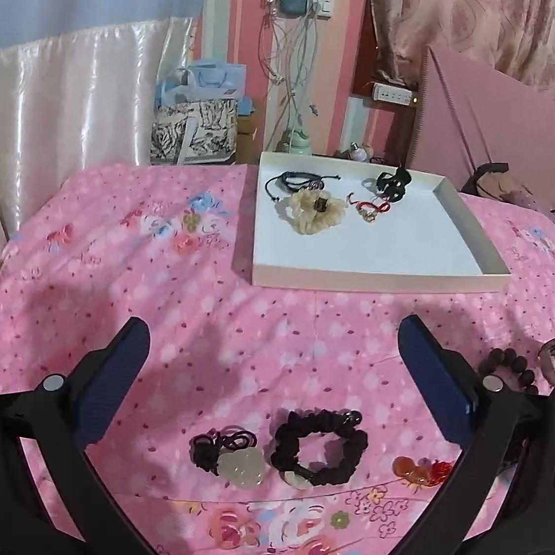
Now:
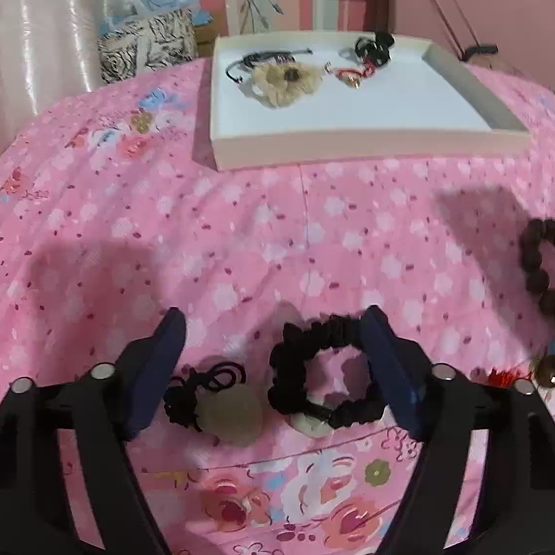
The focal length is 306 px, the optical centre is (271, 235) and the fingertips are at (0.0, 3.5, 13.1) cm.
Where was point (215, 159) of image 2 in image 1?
[252, 277]
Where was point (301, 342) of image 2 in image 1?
[299, 425]
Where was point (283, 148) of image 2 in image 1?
[305, 278]
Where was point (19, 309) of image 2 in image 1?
[69, 356]
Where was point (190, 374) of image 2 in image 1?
[217, 436]
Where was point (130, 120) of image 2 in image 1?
[182, 219]
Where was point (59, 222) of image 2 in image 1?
[116, 296]
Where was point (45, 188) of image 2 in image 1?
[98, 256]
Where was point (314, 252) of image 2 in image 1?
[316, 363]
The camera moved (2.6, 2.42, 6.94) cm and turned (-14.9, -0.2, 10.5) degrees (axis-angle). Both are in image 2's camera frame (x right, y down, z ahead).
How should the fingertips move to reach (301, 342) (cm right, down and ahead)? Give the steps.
Same point in image 1: (299, 425)
Lens distortion: too large to triangulate
Depth ≈ 14.7 cm
Right of the camera ≈ 1.5 cm
Down from the camera ≈ 5.4 cm
Offset = (right, down, depth) - fingertips = (1.5, 5.4, 14.7) - (0.0, 3.5, 13.1) = (1.5, 1.9, 1.6) cm
Would closing now pinch that exact spot? no
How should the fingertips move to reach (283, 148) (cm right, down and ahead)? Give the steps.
Same point in image 1: (305, 278)
Lens distortion: too large to triangulate
Depth ≈ 22.3 cm
Right of the camera ≈ 0.9 cm
Down from the camera ≈ -6.5 cm
Offset = (right, down, depth) - fingertips = (0.9, -6.5, 22.3) - (0.0, 3.5, 13.1) = (0.9, -10.0, 9.2) cm
Would closing now pinch that exact spot? no
